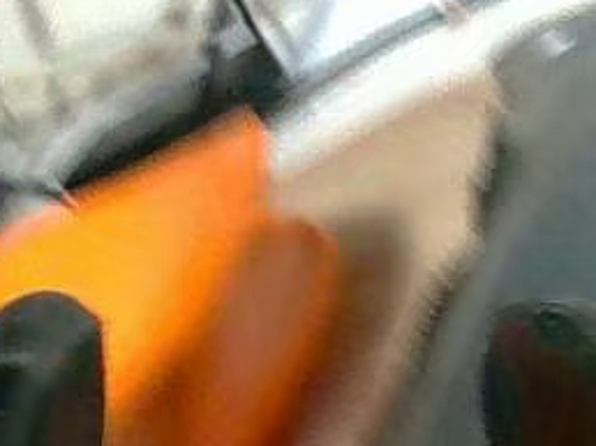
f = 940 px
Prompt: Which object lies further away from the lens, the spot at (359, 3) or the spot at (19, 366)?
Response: spot at (359, 3)

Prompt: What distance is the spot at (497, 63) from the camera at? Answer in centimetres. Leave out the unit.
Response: 33.4

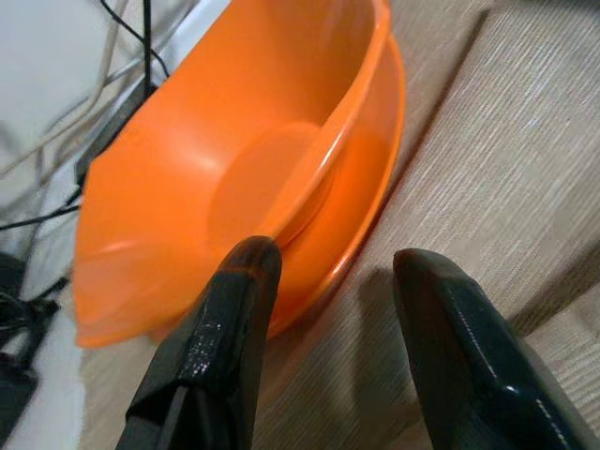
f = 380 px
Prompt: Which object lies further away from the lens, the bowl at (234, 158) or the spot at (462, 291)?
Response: bowl at (234, 158)

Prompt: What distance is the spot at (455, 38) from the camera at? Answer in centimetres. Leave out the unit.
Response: 17.9

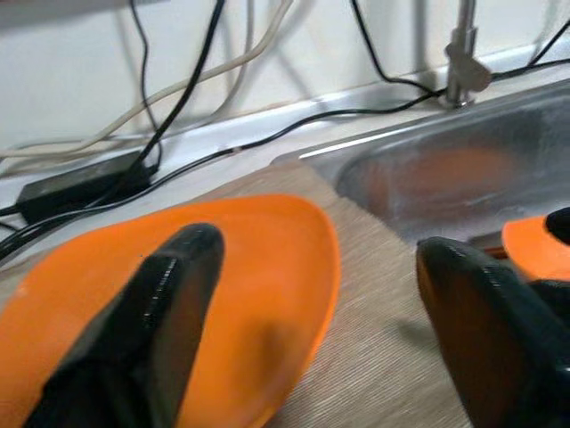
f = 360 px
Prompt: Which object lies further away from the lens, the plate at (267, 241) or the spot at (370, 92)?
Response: spot at (370, 92)

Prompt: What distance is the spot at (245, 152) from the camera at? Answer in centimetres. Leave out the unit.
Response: 45.4

